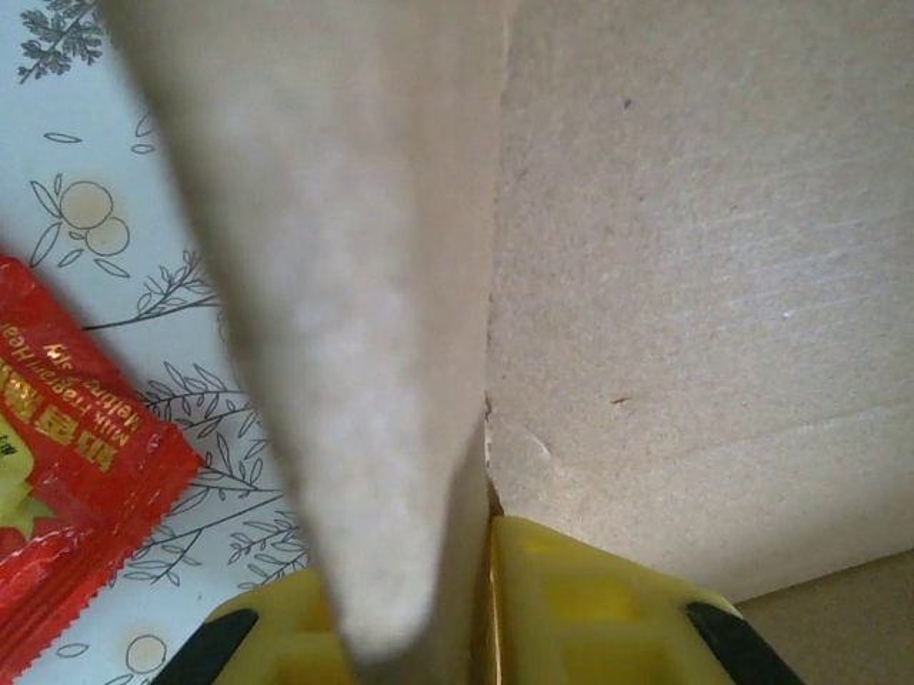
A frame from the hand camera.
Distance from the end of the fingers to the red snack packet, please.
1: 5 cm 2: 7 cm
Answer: 2
